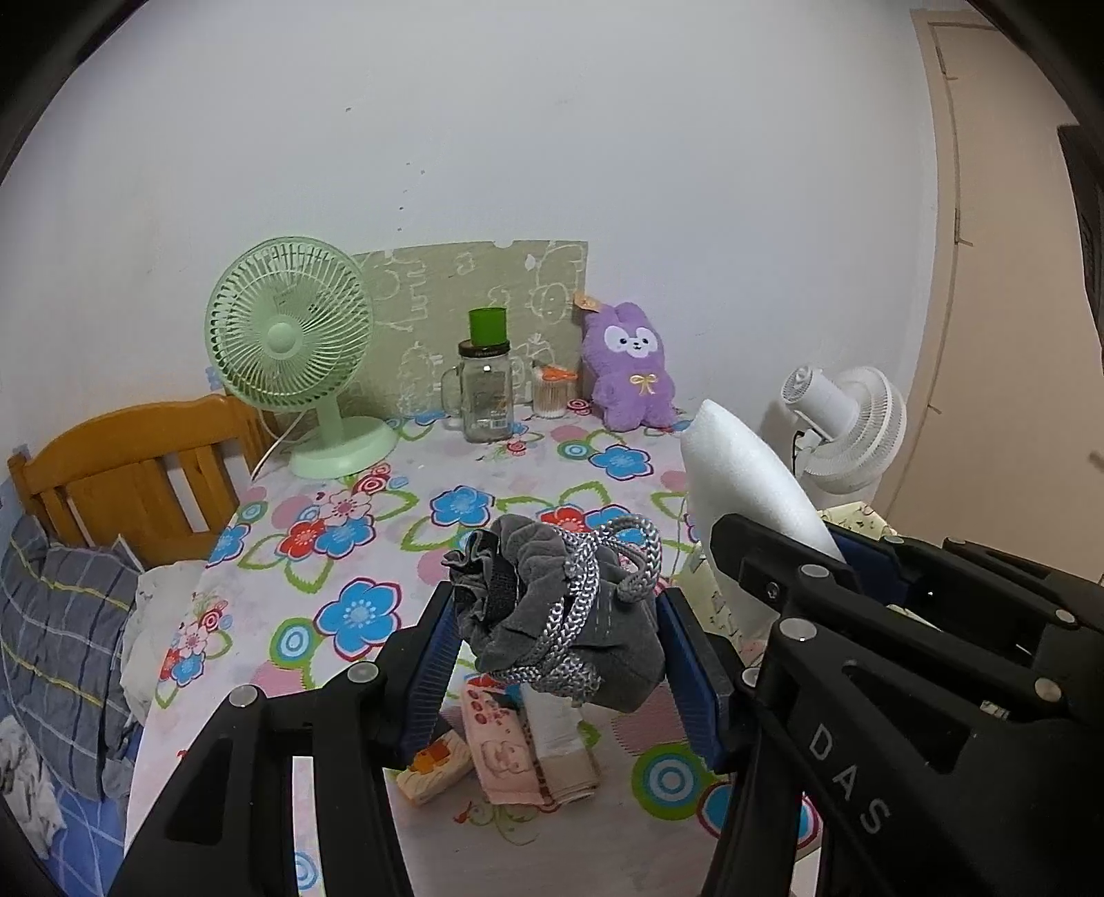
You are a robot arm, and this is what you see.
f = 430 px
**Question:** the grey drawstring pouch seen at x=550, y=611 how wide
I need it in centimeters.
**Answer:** Roughly 4.8 centimeters.

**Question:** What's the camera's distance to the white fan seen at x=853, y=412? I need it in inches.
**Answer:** Somewhere near 27.4 inches.

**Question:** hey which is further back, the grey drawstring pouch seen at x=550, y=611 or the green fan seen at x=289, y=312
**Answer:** The green fan is further away.

